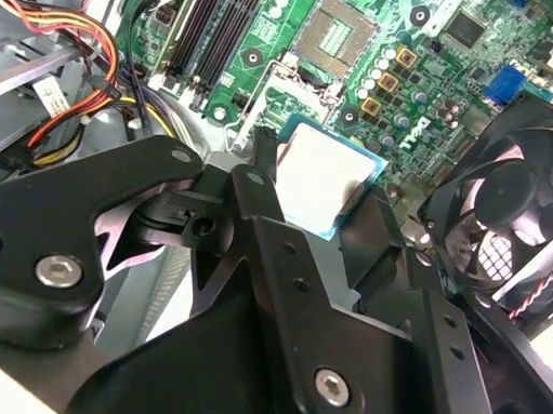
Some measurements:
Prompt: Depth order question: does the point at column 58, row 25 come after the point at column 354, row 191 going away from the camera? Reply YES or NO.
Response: YES.

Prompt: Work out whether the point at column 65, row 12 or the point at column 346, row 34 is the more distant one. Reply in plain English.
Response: The farther one is the point at column 346, row 34.

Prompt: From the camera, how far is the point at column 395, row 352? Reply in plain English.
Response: 8.1 cm from the camera.

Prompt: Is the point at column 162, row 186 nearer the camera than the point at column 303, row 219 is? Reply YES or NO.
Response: YES.

